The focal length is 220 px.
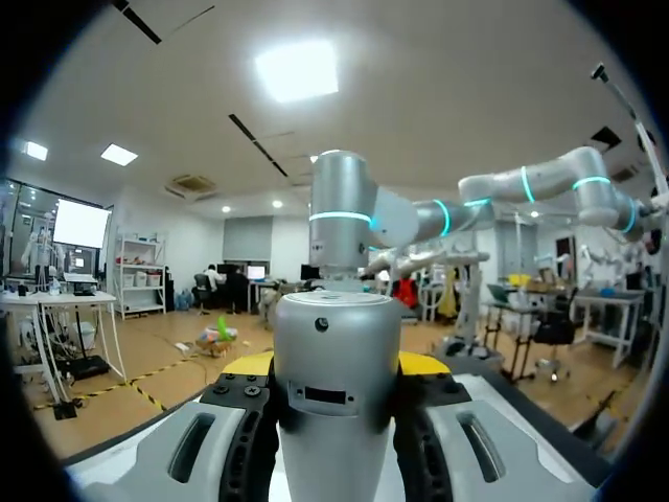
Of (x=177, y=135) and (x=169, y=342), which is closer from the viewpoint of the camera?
(x=177, y=135)

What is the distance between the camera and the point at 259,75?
4.394 feet

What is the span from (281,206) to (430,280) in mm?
3770

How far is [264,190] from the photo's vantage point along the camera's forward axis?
13.234 feet

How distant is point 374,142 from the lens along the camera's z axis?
2.506m

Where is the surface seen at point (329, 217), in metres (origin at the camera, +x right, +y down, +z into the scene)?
(-0.015, -0.063, 0.333)

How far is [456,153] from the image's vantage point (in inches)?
97.58

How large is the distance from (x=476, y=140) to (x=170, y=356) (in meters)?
4.421

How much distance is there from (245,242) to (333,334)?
5423mm

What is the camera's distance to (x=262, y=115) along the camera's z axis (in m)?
1.910

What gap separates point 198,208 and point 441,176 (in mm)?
5150

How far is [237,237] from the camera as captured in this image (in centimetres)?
501.0

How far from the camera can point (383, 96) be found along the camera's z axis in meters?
1.677

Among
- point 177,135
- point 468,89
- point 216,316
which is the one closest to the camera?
point 468,89

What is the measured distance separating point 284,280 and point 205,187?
261.0 centimetres

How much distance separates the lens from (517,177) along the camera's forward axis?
0.413 metres

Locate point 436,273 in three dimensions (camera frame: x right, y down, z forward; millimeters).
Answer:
(2268, 350, 4846)

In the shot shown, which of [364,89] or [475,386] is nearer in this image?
[475,386]

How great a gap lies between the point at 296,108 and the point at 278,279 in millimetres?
3630

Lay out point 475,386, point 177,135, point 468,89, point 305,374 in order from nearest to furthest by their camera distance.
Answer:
1. point 305,374
2. point 475,386
3. point 468,89
4. point 177,135

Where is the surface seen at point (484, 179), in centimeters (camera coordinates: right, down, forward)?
(41.3, -22.6, 50.5)

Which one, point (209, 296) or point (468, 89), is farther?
point (209, 296)

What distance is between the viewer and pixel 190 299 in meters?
4.282
